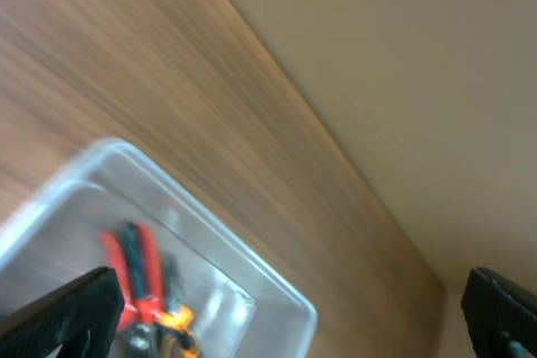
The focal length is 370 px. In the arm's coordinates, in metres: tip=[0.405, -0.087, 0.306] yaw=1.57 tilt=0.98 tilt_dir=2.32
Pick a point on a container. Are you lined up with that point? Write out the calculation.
Container: at (110, 189)
Spot straight below the gripper: (21, 230)
Offset right in the picture ≈ 0.070 m
Offset up in the picture ≈ 0.038 m
Picture right, in the arm's axes = (cos(yaw), sin(yaw)) = (cos(1.57), sin(1.57)) = (0.001, 1.000)
Picture up, in the arm's axes = (-sin(yaw), cos(yaw)) = (-1.000, 0.001)
Move = offset right × picture right + offset up × picture up = 0.070 × (0.001, 1.000) + 0.038 × (-1.000, 0.001) = (-0.038, 0.070) m
Goal = tip + move = (0.405, -0.087) + (-0.038, 0.070) = (0.367, -0.017) m
Distance to move = √((-0.038)² + 0.070²) = 0.080 m
Lined up (within 0.02 m)? 0.080 ≥ 0.02, so no
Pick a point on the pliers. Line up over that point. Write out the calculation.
Pliers: at (155, 316)
Spot straight below the gripper: (21, 230)
Offset right in the picture ≈ 0.117 m
Offset up in the picture ≈ -0.088 m
Picture right, in the arm's axes = (cos(yaw), sin(yaw)) = (cos(1.57), sin(1.57)) = (0.001, 1.000)
Picture up, in the arm's axes = (-sin(yaw), cos(yaw)) = (-1.000, 0.001)
Move = offset right × picture right + offset up × picture up = 0.117 × (0.001, 1.000) + (-0.088) × (-1.000, 0.001) = (0.088, 0.117) m
Goal = tip + move = (0.405, -0.087) + (0.088, 0.117) = (0.493, 0.030) m
Distance to move = √(0.088² + 0.117²) = 0.146 m
Lined up before moving (within 0.02 m)? 0.146 ≥ 0.02, so no
